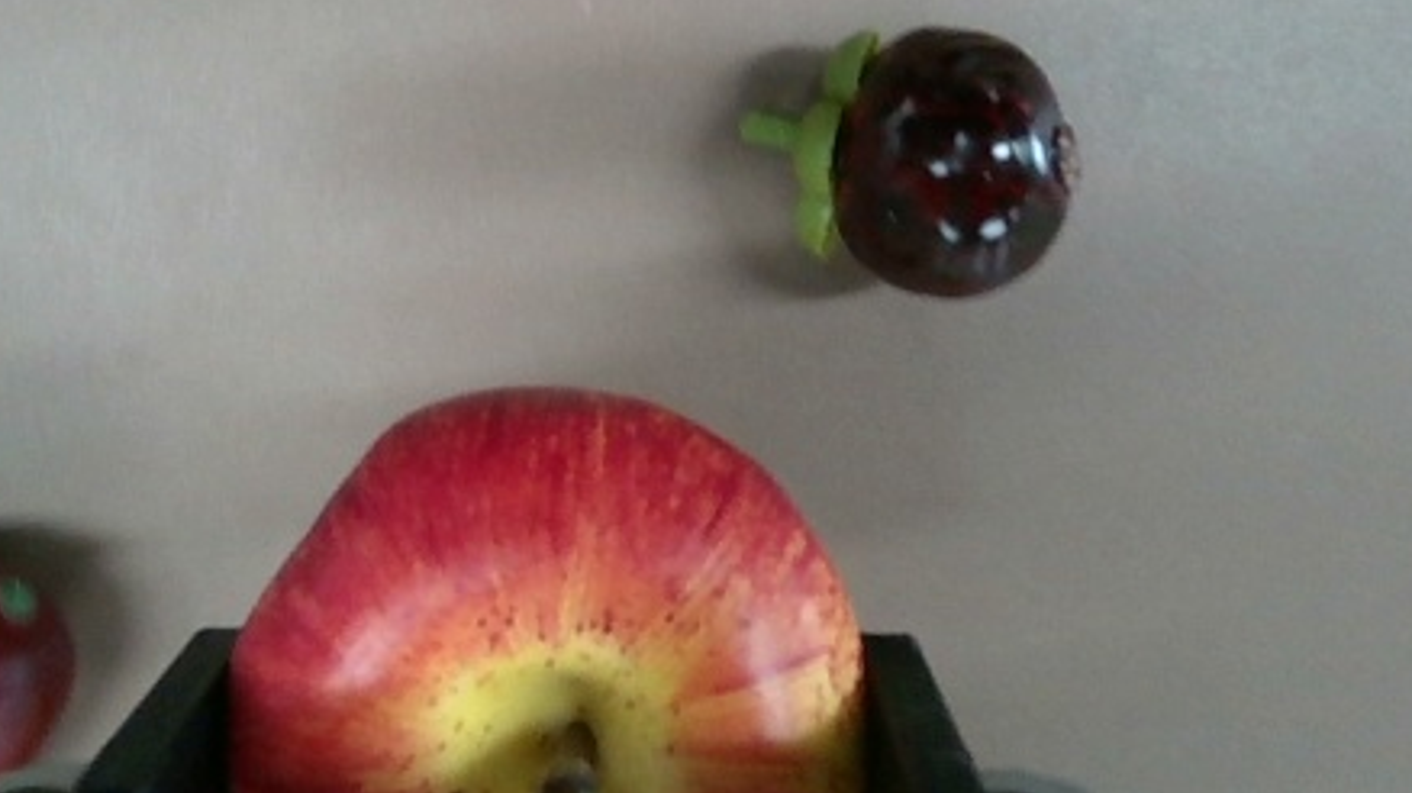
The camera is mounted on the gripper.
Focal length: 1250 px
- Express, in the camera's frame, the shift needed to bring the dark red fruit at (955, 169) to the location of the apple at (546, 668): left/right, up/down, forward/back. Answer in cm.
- Left by 7.8cm, down by 5.9cm and back by 14.2cm
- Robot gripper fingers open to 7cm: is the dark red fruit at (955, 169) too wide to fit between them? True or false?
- False
